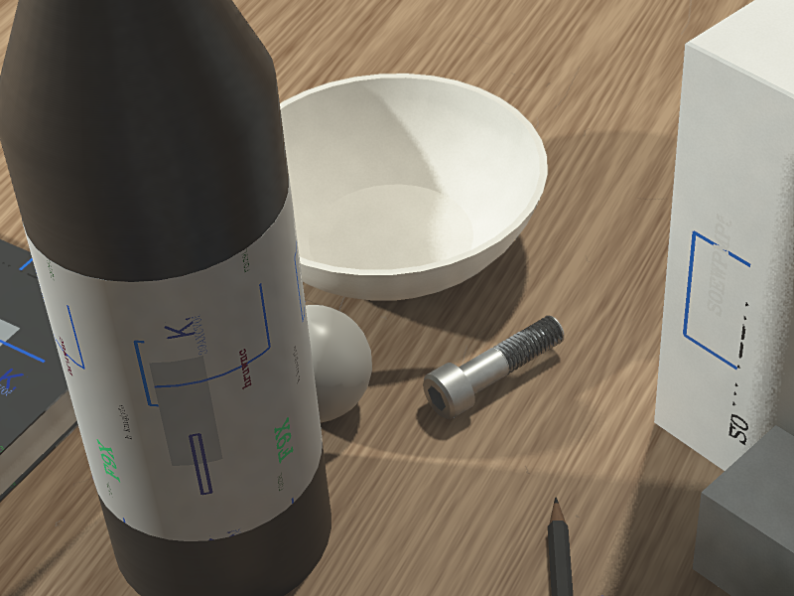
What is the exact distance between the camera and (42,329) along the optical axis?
609 millimetres

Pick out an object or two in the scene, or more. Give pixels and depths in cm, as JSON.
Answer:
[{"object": "bolt", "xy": [488, 368], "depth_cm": 59.1}]

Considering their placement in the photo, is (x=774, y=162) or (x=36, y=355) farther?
(x=36, y=355)

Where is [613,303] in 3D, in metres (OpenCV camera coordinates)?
(0.085, 0.002, 0.632)

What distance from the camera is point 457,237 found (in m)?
0.660

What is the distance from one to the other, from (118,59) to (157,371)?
0.098m

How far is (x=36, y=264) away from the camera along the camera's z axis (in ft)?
1.486

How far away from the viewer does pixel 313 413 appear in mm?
511

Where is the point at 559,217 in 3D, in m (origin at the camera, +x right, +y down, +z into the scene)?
(0.068, -0.034, 0.672)

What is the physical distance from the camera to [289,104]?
2.205ft

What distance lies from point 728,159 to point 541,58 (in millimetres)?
284

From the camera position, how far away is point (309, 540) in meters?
0.534

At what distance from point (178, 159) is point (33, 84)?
4.1cm

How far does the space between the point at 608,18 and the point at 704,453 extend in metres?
0.282

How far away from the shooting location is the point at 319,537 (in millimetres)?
541

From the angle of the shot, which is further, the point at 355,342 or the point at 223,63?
the point at 355,342

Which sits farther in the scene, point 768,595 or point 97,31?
point 768,595

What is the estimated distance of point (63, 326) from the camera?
459 millimetres
